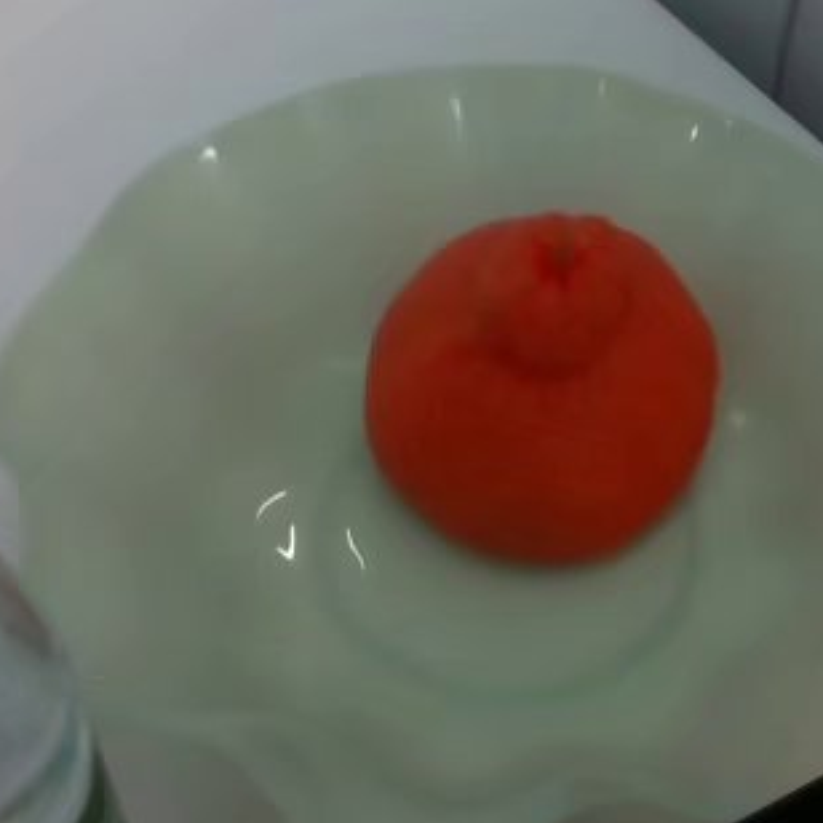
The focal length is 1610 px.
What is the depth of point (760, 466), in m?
0.412
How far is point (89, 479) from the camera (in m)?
0.354
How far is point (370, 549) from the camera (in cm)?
38.5
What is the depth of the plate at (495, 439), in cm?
39.3
